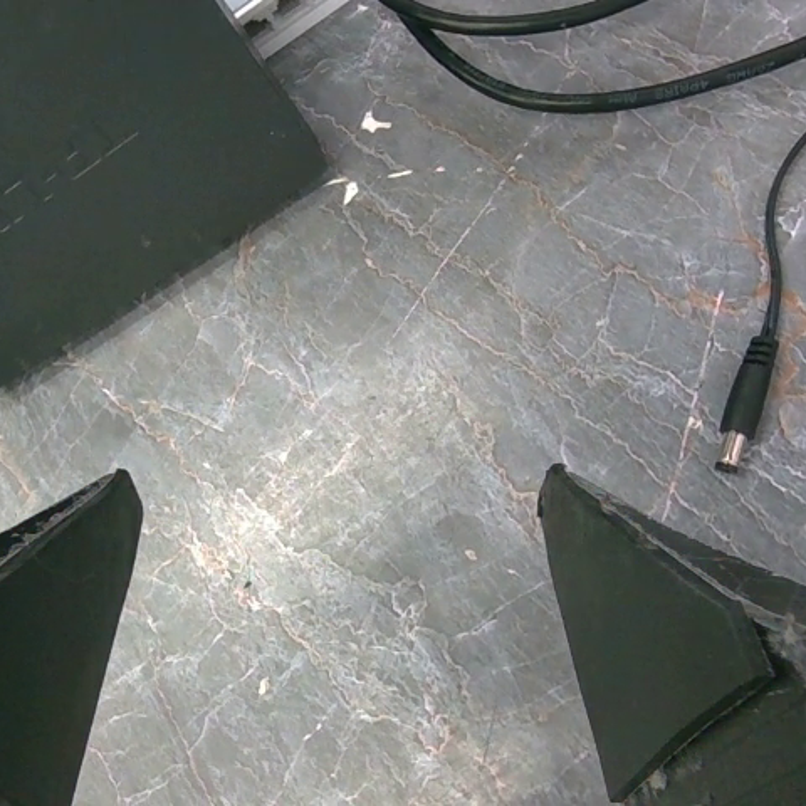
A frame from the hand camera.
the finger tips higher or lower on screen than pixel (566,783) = higher
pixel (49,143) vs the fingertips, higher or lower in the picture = higher
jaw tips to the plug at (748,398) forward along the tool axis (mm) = 34
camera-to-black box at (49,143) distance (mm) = 209
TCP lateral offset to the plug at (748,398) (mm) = right: 102
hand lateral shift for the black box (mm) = left: 84
